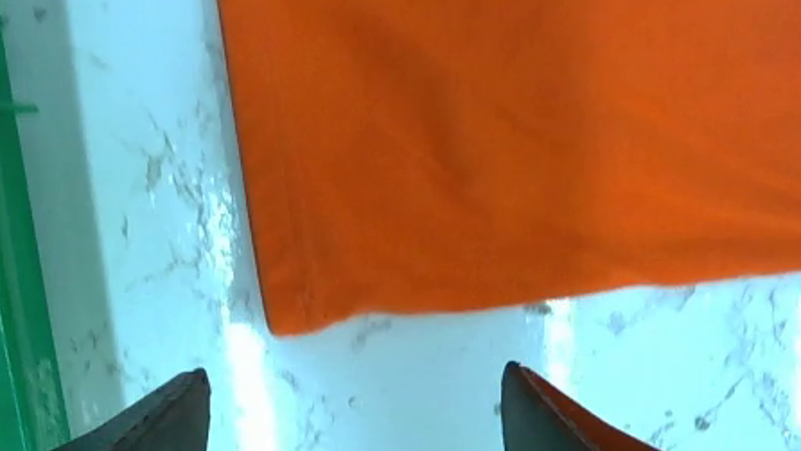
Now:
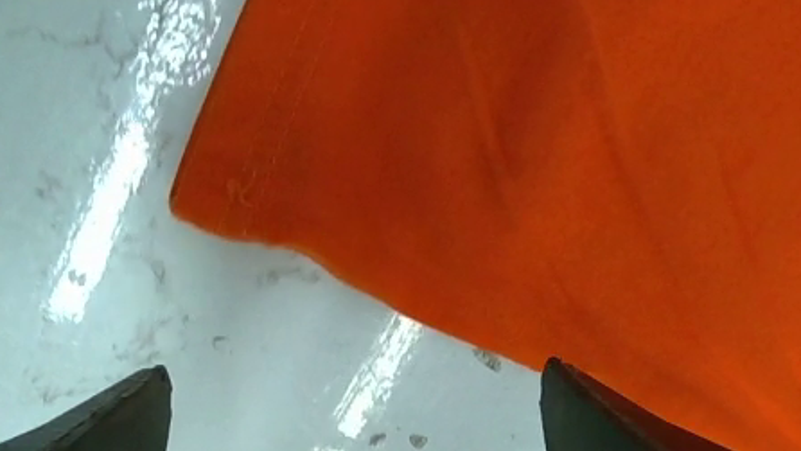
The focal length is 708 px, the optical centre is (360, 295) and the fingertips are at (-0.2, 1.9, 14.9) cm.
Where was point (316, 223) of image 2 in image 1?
[365, 287]
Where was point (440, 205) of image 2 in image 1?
[435, 230]
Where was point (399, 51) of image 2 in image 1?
[348, 155]
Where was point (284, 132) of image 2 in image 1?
[311, 246]
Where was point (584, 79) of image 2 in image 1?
[471, 96]
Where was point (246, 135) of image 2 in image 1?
[290, 261]
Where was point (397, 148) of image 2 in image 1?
[385, 212]
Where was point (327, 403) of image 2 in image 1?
[448, 401]
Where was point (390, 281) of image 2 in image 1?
[435, 296]
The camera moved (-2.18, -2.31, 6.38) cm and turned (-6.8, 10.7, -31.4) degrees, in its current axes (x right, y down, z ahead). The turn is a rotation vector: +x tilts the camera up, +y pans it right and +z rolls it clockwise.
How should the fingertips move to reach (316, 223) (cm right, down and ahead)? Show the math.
In image 1: (365, 287)
Lens distortion: small
With the camera's turn undone = (365, 287) rotated by (6.8, -10.7, 31.4) degrees = (264, 174)
Disparity in x = 264 − 316 = -52 px
Pixels from centre = 264 − 360 = -96 px
Depth = (focal length × move right − pixels from centre × move ahead) / disparity = (708 × (-2.18) − (-96) × 6.38) / (-52) = (-1543.44 − (-612.48)) / (-52) = -930.96 / (-52) = 17.9 cm
Right of the camera = (x − centre x) × depth / focal length = (316 − 360) × 17.9 / 708 = -1.1 cm
Down from the camera = (y − centre y) × depth / focal length = (223 − 295) × 17.9 / 708 = -1.8 cm
Offset = (right, down, depth) − fingertips = (-1.1, -1.8, 17.9) − (-0.2, 1.9, 14.9) = (-0.9, -3.7, 3.0) cm
Between the fingers? no
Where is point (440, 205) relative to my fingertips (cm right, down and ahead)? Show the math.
In image 1: (435, 230)
Lens distortion: small
With the camera's turn undone = (435, 230) rotated by (6.8, -10.7, 31.4) degrees = (355, 162)
Disparity in x = 355 − 440 = -85 px
Pixels from centre = 355 − 360 = -5 px
Depth = (focal length × move right − pixels from centre × move ahead) / disparity = (708 × (-2.18) − (-5) × 6.38) / (-85) = (-1543.44 − (-31.9)) / (-85) = -1511.54 / (-85) = 17.8 cm
Right of the camera = (x − centre x) × depth / focal length = (440 − 360) × 17.8 / 708 = 2.0 cm
Down from the camera = (y − centre y) × depth / focal length = (205 − 295) × 17.8 / 708 = -2.3 cm
Offset = (right, down, depth) − fingertips = (2.0, -2.3, 17.8) − (-0.2, 1.9, 14.9) = (2.2, -4.2, 2.9) cm
Between the fingers? no
